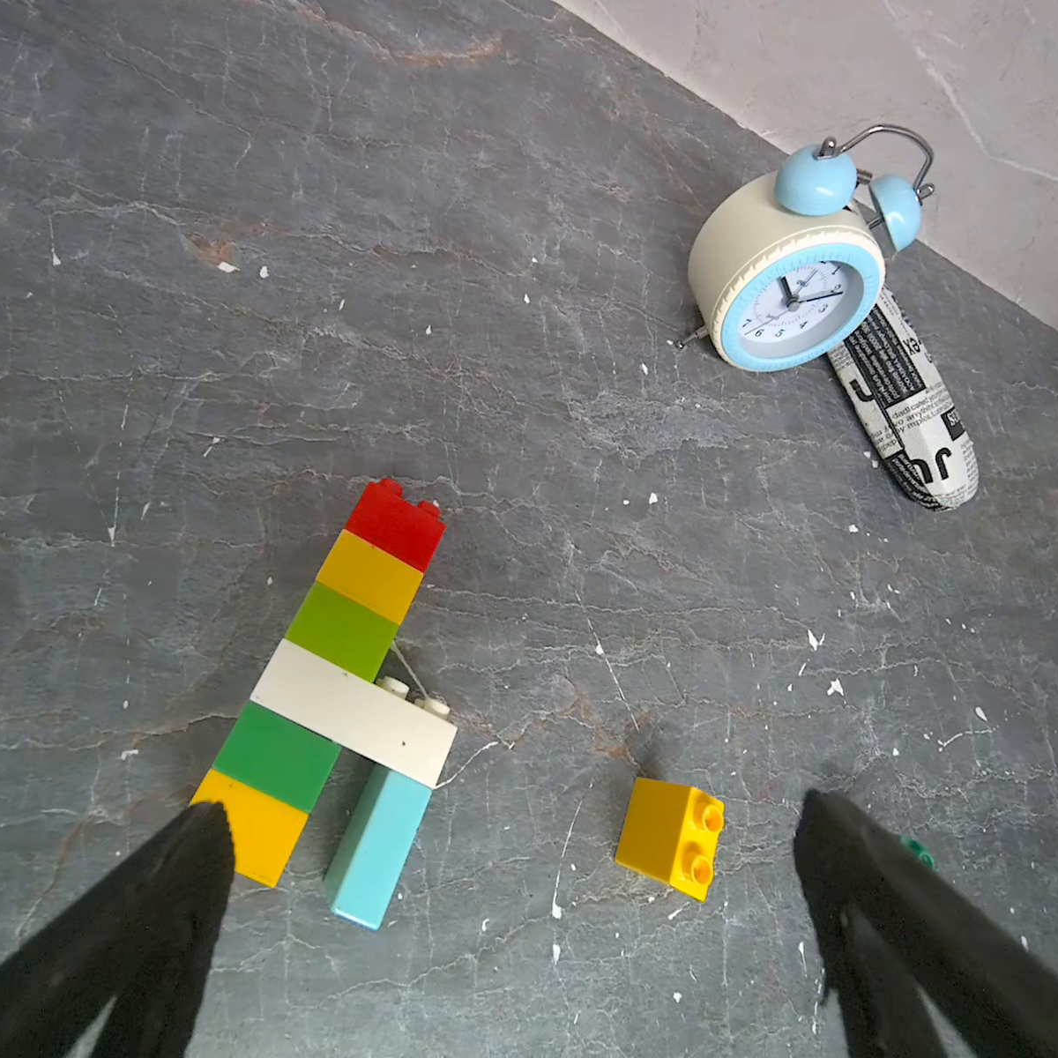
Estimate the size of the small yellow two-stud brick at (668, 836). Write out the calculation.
Real span ≈ 3.7 cm
Endpoints: (624, 825), (716, 849)
Span in the image = sqrt((716 - 624)^2 + (849 - 825)^2) = 95 px
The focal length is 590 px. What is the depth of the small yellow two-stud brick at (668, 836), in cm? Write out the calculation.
Depth = focal length * real span / span in the image = 590 * 3.7 / 95 = 23.0 cm
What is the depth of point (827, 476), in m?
0.350
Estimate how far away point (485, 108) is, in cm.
33.2
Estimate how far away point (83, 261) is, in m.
0.229
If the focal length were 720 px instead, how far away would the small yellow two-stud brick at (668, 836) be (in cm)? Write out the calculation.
Depth = focal length * real span / span in the image = 720 * 3.7 / 95 = 28.0 cm
